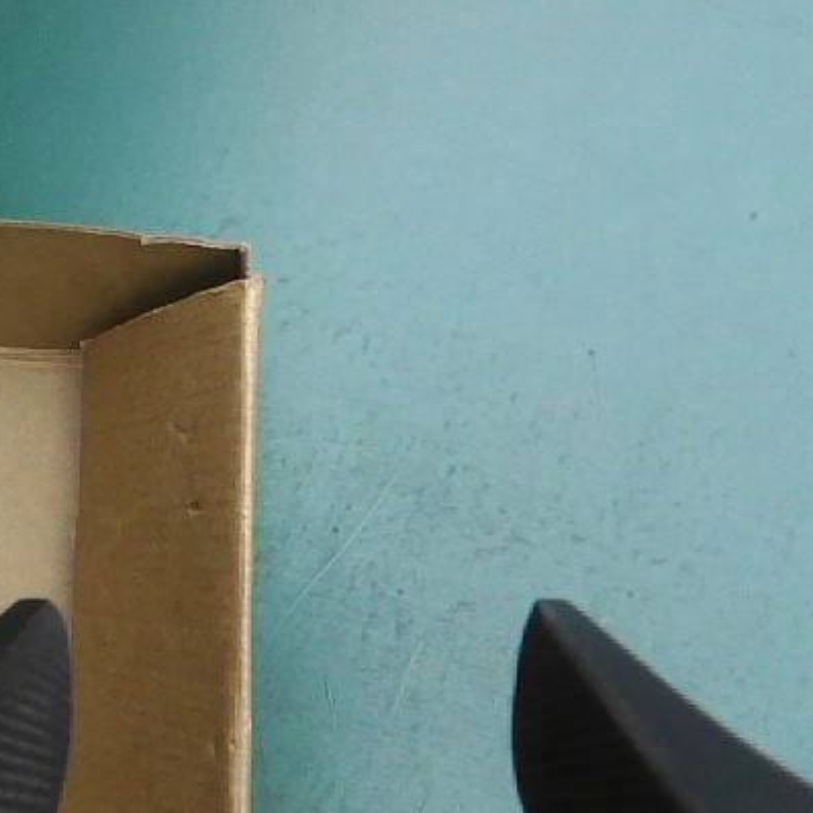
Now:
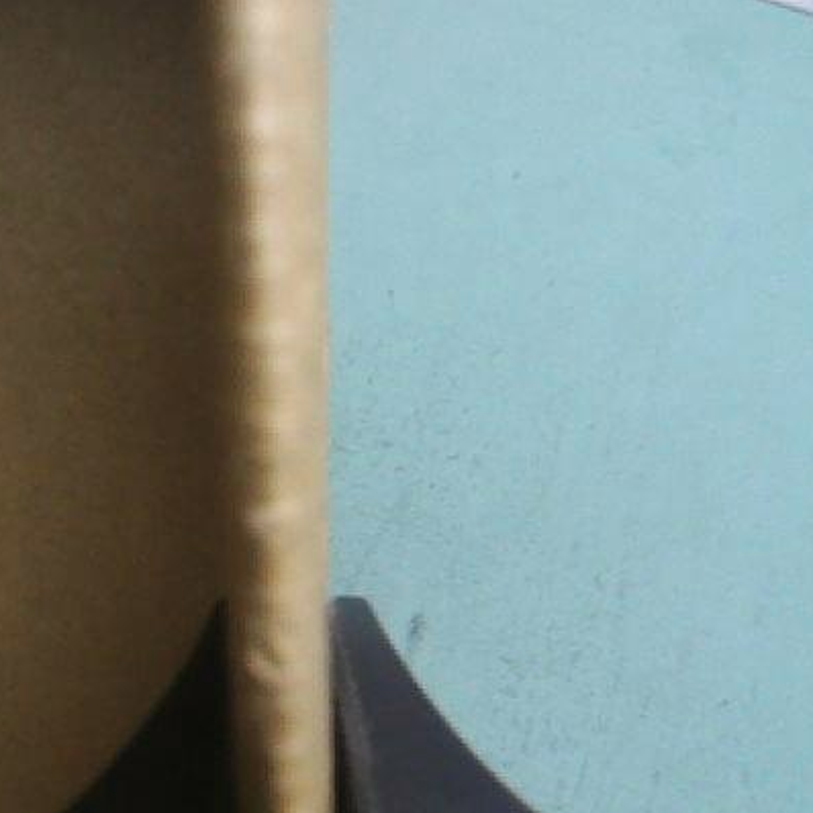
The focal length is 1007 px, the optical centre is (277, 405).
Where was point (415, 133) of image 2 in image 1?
[640, 155]
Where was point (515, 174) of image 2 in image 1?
[762, 212]
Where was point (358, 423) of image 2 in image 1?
[543, 513]
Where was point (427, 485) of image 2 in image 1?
[622, 594]
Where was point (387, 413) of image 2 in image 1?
[578, 503]
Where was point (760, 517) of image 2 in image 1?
out of view
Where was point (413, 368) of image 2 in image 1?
[615, 449]
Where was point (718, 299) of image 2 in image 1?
out of view
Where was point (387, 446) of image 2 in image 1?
[576, 543]
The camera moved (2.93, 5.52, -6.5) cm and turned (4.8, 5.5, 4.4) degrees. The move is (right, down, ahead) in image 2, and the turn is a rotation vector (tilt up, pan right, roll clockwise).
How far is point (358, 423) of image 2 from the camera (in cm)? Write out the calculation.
Match in image 1: (543, 513)
Lens distortion: small
Corrected for the turn = (543, 513) rotated by (-4.8, -5.5, -4.4) degrees = (455, 579)
Shift in y = 579 - 423 = 156 px
Pixels from centre = 579 - 405 = 174 px
Depth = (focal length * move down - pixels from centre * move ahead) / shift = (1007 * 5.52 - 174 * (-6.5)) / 156 = (5558.64 - (-1131)) / 156 = 6689.64 / 156 = 42.9 cm
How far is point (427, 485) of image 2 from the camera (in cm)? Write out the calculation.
Match in image 1: (622, 594)
Lens distortion: small
Corrected for the turn = (622, 594) rotated by (-4.8, -5.5, -4.4) degrees = (539, 653)
Shift in y = 653 - 485 = 168 px
Pixels from centre = 653 - 405 = 248 px
Depth = (focal length * move down - pixels from centre * move ahead) / shift = (1007 * 5.52 - 248 * (-6.5)) / 168 = (5558.64 - (-1612)) / 168 = 7170.64 / 168 = 42.7 cm
